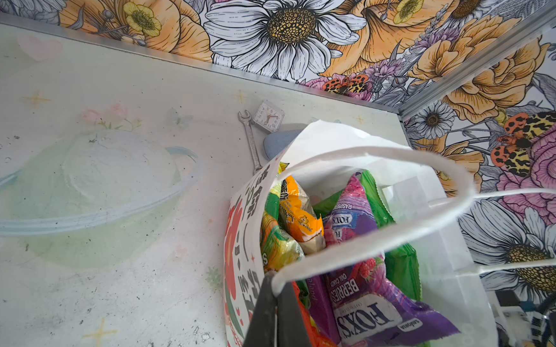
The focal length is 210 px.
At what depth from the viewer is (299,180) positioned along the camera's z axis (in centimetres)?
27.0

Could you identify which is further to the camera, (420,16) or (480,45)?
(480,45)

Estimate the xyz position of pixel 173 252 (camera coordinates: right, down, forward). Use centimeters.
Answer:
(-15.7, 11.1, 32.7)

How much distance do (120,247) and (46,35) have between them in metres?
0.358

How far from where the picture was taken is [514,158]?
57.0 centimetres

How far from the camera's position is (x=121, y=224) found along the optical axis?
0.311 meters

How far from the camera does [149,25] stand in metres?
0.406

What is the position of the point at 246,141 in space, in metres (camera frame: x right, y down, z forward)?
(-0.066, -0.063, 0.449)

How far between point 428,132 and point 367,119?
263 millimetres

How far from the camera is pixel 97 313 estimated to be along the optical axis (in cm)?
27.0

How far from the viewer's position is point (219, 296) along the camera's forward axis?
33.4 cm

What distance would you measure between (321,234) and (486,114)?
716mm

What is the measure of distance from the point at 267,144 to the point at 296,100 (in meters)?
0.185

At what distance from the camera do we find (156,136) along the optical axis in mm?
374

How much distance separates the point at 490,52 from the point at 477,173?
12.46 inches

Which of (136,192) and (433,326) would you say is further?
(136,192)

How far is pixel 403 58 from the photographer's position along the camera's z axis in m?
0.585

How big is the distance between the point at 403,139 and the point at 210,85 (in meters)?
0.625

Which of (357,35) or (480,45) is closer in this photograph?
(357,35)

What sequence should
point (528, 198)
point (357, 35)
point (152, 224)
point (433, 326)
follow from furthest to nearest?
1. point (528, 198)
2. point (357, 35)
3. point (152, 224)
4. point (433, 326)

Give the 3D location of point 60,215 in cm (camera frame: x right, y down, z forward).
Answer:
(-28.8, 5.2, 28.6)

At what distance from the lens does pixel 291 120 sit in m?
0.526

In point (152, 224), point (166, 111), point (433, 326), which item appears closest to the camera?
point (433, 326)
